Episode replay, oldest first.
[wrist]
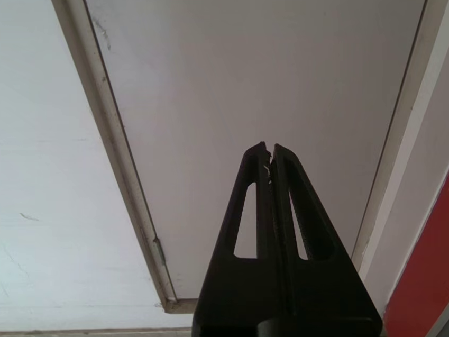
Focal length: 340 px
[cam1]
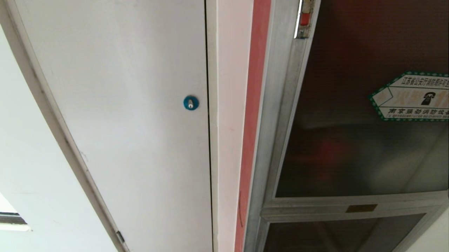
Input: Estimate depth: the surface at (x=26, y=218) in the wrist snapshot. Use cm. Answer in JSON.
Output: {"result_cm": 78.7}
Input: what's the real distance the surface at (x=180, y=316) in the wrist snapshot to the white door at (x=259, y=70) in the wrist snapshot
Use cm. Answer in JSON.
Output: {"result_cm": 81.8}
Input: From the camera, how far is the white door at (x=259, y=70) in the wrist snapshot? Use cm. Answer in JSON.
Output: {"result_cm": 57.8}
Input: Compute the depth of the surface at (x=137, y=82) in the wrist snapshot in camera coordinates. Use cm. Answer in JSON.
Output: {"result_cm": 59.5}
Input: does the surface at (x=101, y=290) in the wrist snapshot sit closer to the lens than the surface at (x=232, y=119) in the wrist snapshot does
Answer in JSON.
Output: {"result": false}
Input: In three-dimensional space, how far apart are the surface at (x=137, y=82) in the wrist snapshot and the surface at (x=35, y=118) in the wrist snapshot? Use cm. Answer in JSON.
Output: {"result_cm": 19.3}
